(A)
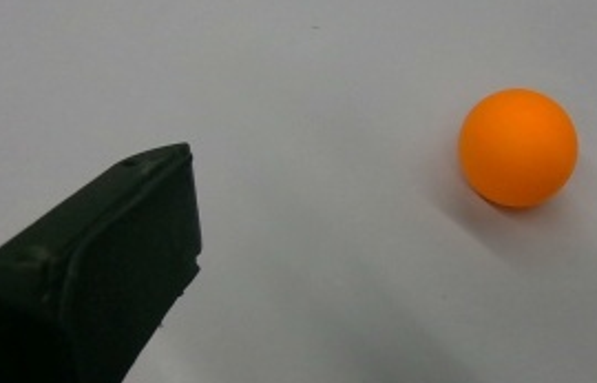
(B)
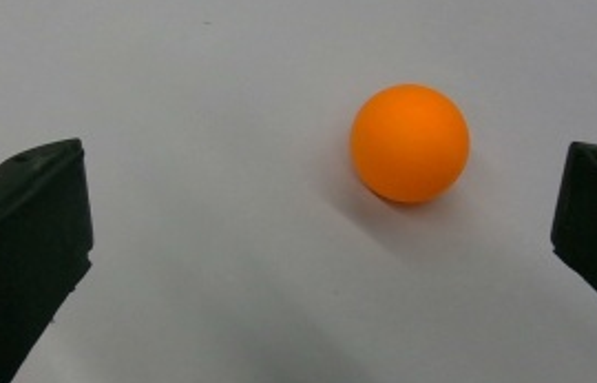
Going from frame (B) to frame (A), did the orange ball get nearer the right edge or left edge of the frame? right edge
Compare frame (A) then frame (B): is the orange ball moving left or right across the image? left
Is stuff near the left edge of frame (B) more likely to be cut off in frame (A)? no
